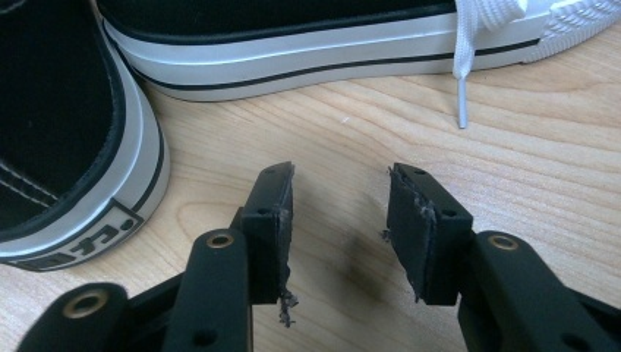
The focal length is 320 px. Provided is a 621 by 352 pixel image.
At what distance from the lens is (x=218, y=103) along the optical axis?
0.134 metres

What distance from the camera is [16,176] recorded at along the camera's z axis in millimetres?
70

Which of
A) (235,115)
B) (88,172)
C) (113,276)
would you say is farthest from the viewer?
(235,115)

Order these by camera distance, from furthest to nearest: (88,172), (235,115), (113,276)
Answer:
(235,115) > (113,276) > (88,172)

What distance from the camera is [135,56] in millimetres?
114

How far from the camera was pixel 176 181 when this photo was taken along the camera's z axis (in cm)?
11.9

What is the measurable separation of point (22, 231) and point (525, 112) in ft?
0.568

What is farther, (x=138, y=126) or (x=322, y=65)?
(x=322, y=65)

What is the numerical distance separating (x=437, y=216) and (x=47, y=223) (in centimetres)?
9.6

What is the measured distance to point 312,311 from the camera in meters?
0.099

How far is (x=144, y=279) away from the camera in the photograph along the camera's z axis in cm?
10.4

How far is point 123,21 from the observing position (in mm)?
106

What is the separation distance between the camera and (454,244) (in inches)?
2.74

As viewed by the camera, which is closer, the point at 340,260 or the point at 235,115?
the point at 340,260

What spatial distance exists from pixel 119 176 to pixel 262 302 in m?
0.056

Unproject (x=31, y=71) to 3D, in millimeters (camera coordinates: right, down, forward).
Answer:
(-62, -24, 71)

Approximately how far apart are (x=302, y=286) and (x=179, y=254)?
0.043m

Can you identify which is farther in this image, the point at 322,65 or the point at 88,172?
the point at 322,65

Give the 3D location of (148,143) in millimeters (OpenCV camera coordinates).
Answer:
(-52, -11, 103)

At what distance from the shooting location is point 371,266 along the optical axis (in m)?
0.105

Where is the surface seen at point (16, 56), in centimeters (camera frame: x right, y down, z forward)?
(-6.3, -2.6, 6.8)

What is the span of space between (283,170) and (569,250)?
0.099 m

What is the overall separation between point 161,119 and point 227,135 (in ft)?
0.098
